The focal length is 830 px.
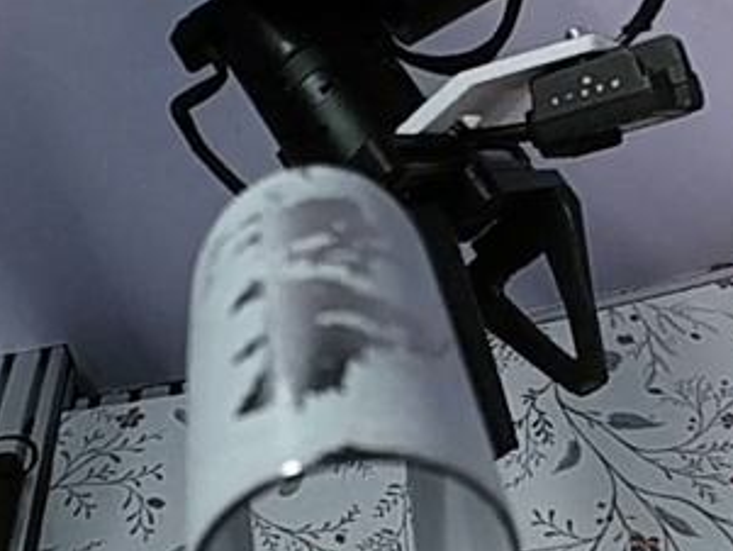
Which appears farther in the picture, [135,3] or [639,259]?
[639,259]

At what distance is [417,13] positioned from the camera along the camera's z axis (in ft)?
1.021

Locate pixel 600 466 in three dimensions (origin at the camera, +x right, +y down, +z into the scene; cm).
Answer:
(12.6, 10.4, 43.1)

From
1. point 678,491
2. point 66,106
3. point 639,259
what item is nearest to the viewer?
point 678,491

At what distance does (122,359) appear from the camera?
59.9 cm

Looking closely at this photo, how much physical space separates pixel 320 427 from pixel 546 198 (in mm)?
277

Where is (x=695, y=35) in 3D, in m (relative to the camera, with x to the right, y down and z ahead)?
(0.231, -0.165, 0.533)

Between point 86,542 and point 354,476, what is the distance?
153mm

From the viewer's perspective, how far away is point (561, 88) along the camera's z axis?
0.247 metres

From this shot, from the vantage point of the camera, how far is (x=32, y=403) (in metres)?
0.531

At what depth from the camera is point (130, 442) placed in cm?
49.0

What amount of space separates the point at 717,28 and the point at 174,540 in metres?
0.482

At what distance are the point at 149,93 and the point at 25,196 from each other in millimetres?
114

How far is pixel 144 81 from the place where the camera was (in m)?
0.497

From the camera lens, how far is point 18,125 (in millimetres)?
498

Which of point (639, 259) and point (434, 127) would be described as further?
point (639, 259)

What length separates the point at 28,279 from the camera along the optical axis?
1.824 feet

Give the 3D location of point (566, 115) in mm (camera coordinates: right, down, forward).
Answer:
(61, -48, 246)

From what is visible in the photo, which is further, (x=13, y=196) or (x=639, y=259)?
(x=639, y=259)

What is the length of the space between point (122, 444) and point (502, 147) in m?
0.323

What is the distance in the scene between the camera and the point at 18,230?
0.536 metres

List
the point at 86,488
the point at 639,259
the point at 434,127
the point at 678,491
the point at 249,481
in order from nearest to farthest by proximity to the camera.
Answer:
the point at 249,481
the point at 434,127
the point at 678,491
the point at 86,488
the point at 639,259

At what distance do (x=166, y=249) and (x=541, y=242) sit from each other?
315 millimetres
